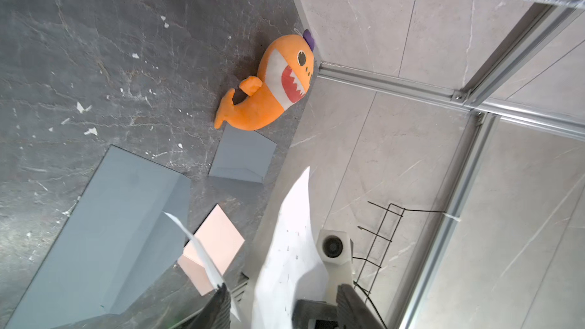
**If the two vertical halves of the frame changed places, would the grey envelope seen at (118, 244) be found to the left of the centre line? Answer in JSON.**
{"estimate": "no"}

**If the robot grabbed at the view's centre and missed the grey envelope, which way should the next attempt move, right or left? Answer in JSON.**
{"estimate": "left"}

